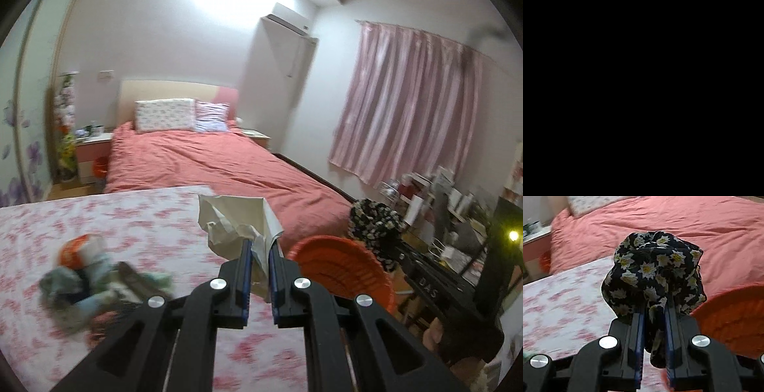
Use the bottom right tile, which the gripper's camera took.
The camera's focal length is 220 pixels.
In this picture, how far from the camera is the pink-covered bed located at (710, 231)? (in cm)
It's about 115.9 cm away.
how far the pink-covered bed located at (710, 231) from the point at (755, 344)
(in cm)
That's roughly 85.8 cm.
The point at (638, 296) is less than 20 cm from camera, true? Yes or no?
Yes
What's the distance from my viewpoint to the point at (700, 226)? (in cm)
125.0 cm, roughly.
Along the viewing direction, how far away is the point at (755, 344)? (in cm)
It's roughly 44.2 cm from the lens.
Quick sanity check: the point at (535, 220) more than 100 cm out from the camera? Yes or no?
Yes
